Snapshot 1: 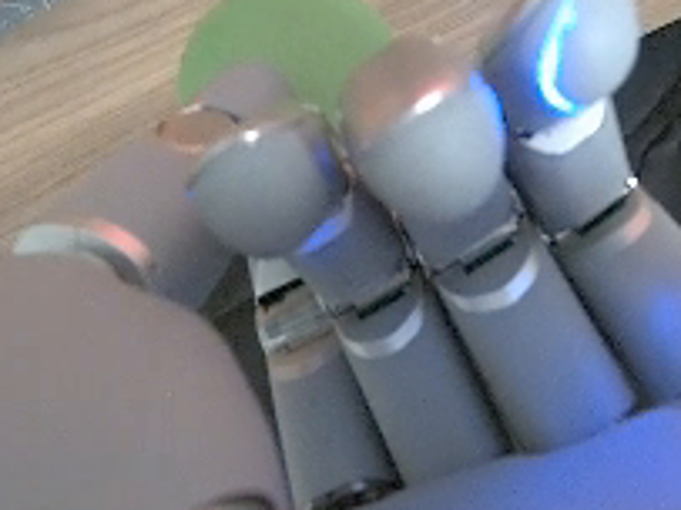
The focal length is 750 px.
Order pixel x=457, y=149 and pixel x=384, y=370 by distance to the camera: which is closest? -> pixel x=457, y=149
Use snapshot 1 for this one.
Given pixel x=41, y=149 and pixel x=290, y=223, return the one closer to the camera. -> pixel x=290, y=223
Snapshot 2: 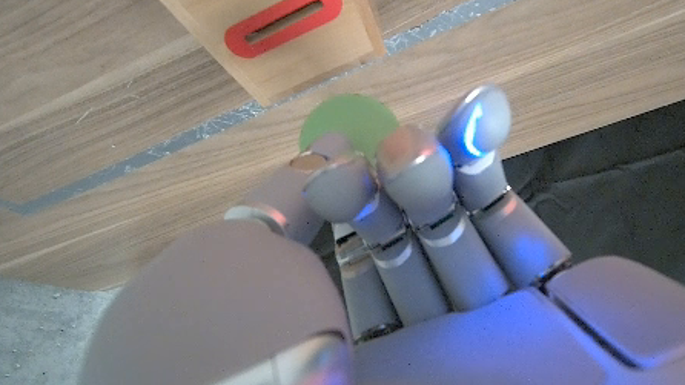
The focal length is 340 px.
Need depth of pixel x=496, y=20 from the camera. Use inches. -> 12.2
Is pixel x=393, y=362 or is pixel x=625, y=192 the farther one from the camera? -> pixel x=625, y=192
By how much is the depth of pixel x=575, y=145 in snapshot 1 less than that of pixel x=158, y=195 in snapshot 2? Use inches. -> 14.8
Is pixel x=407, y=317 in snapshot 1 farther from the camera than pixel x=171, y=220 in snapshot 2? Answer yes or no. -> No.
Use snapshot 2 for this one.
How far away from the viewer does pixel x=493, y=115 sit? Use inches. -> 3.1
